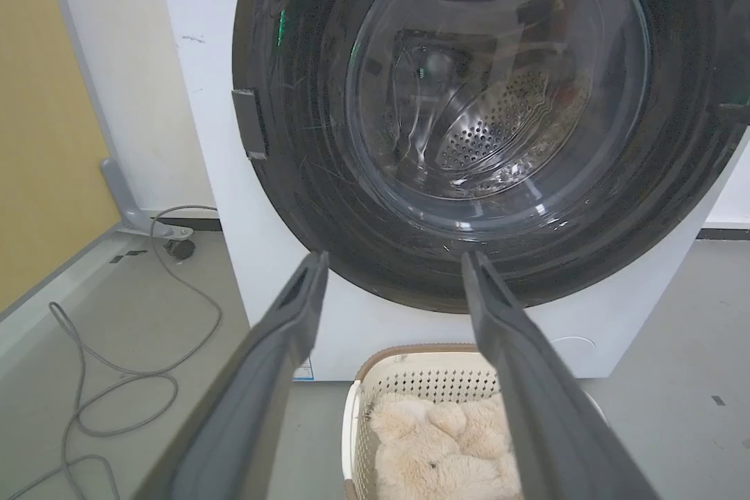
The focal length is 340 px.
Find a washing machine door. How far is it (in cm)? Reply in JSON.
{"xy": [350, 229], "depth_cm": 39.5}
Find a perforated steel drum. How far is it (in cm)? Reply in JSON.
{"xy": [487, 132], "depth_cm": 41.2}
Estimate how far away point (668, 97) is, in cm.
33.3
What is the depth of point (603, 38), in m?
0.335
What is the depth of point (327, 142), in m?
0.356
